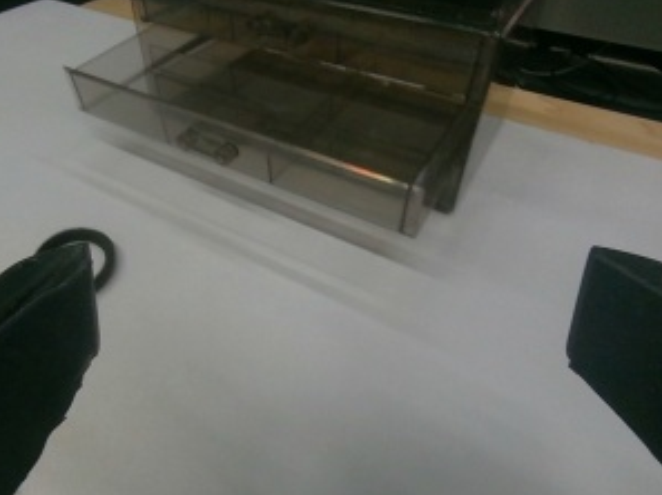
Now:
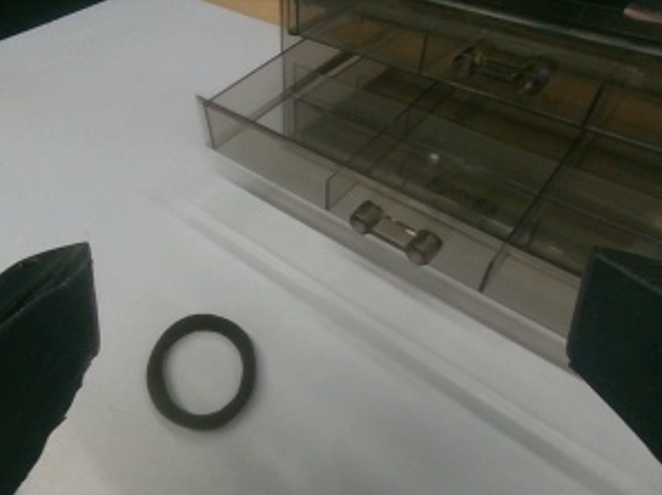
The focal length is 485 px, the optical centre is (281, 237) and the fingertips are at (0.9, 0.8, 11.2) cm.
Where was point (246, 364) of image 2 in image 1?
[109, 256]
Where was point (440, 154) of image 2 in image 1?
[259, 103]
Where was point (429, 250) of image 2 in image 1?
[228, 154]
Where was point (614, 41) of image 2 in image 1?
[339, 3]
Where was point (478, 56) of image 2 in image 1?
[266, 24]
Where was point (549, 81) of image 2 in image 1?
[310, 36]
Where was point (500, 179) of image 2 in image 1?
[299, 116]
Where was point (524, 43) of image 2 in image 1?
[292, 11]
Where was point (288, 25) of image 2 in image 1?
[139, 14]
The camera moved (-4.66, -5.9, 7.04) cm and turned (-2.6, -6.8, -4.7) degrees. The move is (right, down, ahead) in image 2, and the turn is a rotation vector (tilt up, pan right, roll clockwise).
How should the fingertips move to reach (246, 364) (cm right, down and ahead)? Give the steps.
In image 1: (109, 256)
Lens distortion: small
With the camera's turn undone = (109, 256) rotated by (2.6, 6.8, 4.7) degrees = (171, 222)
Disparity in y = 222 - 364 = -142 px
Pixels from centre = 222 - 237 = -15 px
Depth = (focal length * move down - pixels from centre * move ahead) / disparity = (485 * (-5.9) - (-15) * 7.04) / (-142) = (-2861.5 - (-105.6)) / (-142) = -2755.9 / (-142) = 19.4 cm
Right of the camera = (x - centre x) * depth / focal length = (246 - 281) * 19.4 / 485 = -1.4 cm
Down from the camera = (y - centre y) * depth / focal length = (364 - 237) * 19.4 / 485 = 5.1 cm
Offset = (right, down, depth) - fingertips = (-1.4, 5.1, 19.4) - (0.9, 0.8, 11.2) = (-2.3, 4.3, 8.2) cm
Would the fingertips close on that exact spot? no
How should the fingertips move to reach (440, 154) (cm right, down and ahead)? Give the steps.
In image 1: (259, 103)
Lens distortion: small
With the camera's turn undone = (259, 103) rotated by (2.6, 6.8, 4.7) degrees = (329, 80)
Disparity in x = 329 - 440 = -111 px
Pixels from centre = 329 - 281 = 48 px
Depth = (focal length * move right - pixels from centre * move ahead) / disparity = (485 * (-4.66) - 48 * 7.04) / (-111) = (-2260.1 - 337.92) / (-111) = -2598.02 / (-111) = 23.4 cm
Right of the camera = (x - centre x) * depth / focal length = (440 - 281) * 23.4 / 485 = 7.7 cm
Down from the camera = (y - centre y) * depth / focal length = (154 - 237) * 23.4 / 485 = -4.0 cm
Offset = (right, down, depth) - fingertips = (7.7, -4.0, 23.4) - (0.9, 0.8, 11.2) = (6.8, -4.8, 12.2) cm
Would the fingertips close on that exact spot? no
